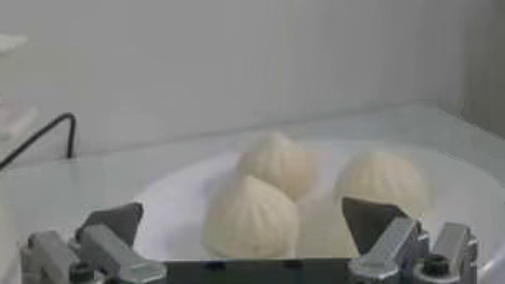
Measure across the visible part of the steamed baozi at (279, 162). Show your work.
Actual size: about 6.6 cm
Opposite edges: (250, 149), (314, 179)
Apparent size = sqrt((314 - 250)^2 + (179 - 149)^2) = 71 px
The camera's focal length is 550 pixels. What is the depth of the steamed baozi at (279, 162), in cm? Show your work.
Depth = focal length * actual size / apparent size = 550 * 6.6 / 71 = 51.1 cm
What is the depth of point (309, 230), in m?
0.434
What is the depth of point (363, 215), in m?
0.210
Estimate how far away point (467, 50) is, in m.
0.795
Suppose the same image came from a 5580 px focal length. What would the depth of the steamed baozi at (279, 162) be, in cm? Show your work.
Depth = focal length * actual size / apparent size = 5580 * 6.6 / 71 = 518.7 cm
